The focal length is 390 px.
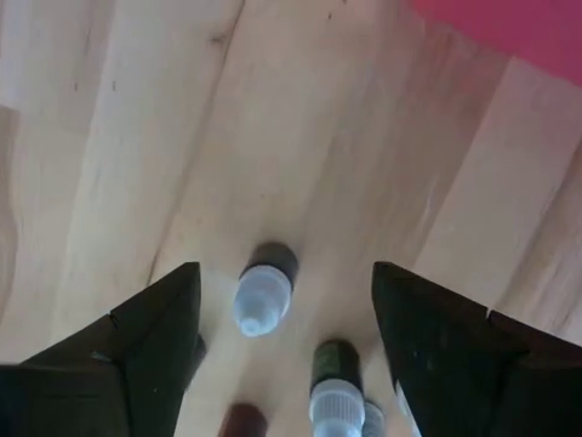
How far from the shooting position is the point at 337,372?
14.0 centimetres

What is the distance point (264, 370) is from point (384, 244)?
7.2 cm

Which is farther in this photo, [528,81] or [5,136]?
[5,136]

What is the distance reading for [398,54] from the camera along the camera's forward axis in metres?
0.13

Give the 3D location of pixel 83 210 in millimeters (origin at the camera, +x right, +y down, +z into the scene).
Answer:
(-86, -3, 156)

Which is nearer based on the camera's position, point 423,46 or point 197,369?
point 423,46

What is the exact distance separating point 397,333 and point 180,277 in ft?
0.18

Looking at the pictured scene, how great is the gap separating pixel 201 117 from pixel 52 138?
6.3 cm

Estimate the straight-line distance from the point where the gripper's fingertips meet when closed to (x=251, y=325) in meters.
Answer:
0.02

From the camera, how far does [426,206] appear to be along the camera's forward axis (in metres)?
0.14

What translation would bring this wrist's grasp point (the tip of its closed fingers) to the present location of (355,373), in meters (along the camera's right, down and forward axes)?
(0.022, 0.038, 0.035)

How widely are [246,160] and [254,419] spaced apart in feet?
0.36

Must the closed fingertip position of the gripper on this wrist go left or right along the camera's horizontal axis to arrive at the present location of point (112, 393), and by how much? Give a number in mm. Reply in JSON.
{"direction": "left", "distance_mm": 25}

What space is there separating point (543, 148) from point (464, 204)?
2.9cm

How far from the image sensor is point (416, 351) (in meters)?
0.09

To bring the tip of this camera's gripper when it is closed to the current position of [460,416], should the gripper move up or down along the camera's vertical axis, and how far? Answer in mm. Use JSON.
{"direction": "down", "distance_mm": 18}

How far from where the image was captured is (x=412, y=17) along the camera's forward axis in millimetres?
129

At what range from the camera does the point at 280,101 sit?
0.14 m

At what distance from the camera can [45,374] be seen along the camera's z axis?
37mm

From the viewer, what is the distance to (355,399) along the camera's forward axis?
0.428ft

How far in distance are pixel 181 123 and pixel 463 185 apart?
103 millimetres

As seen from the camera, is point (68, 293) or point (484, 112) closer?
point (484, 112)

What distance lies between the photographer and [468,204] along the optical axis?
14.1 centimetres

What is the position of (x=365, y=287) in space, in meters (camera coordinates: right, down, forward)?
(0.028, 0.026, 0.151)

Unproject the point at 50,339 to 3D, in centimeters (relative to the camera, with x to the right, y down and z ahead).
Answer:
(-11.0, 5.5, 17.1)
